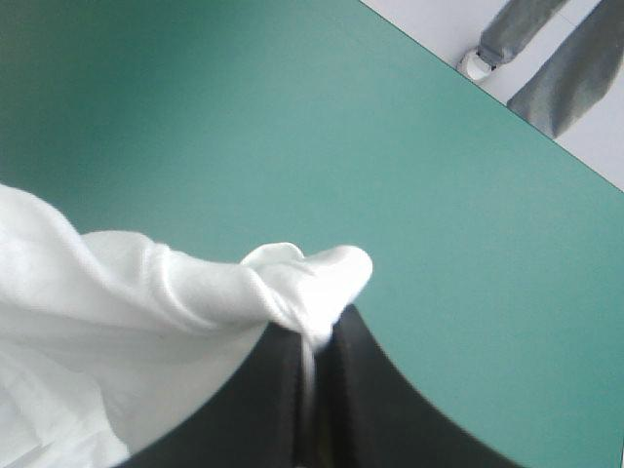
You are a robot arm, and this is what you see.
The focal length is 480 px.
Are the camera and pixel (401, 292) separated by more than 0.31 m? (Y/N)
Y

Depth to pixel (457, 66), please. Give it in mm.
It's about 1629 mm away.

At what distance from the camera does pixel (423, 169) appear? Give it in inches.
That's 20.2 in.

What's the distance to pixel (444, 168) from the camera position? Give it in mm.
I'd say 525 mm.

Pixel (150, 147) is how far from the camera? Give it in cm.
Maybe 41.1 cm.

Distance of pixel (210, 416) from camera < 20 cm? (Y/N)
Y

